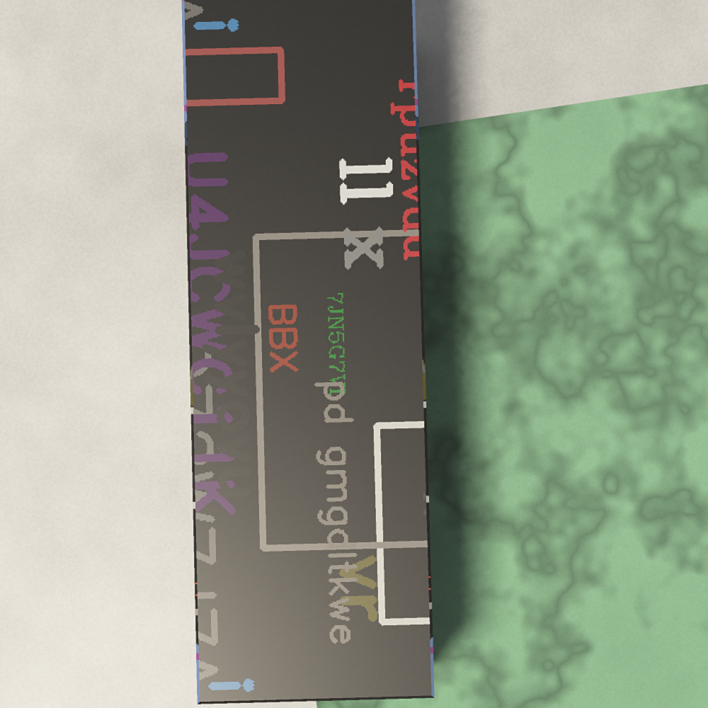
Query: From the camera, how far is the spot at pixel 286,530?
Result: It's about 55.2 cm away.
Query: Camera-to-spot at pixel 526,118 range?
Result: That's 63.1 cm.
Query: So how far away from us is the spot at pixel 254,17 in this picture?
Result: Approximately 55.9 cm.
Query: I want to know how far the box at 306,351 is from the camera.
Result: 55.4 cm from the camera.
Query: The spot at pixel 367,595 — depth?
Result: Maybe 55.1 cm.
